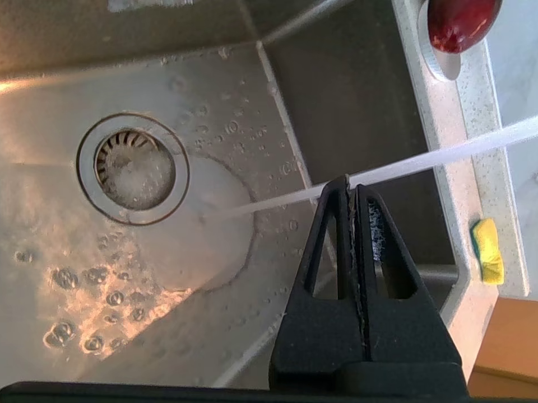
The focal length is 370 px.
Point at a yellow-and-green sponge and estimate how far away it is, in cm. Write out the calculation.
Pixel: (487, 249)
Endpoints: (481, 219), (494, 285)
Apparent size = sqrt((494 - 481)^2 + (285 - 219)^2) = 67 px
Actual size ≈ 10.1 cm
Depth = focal length * actual size / apparent size = 370 * 10.1 / 67 = 55.8 cm
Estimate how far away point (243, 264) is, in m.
0.461
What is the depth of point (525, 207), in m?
0.533
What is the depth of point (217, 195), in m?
0.451
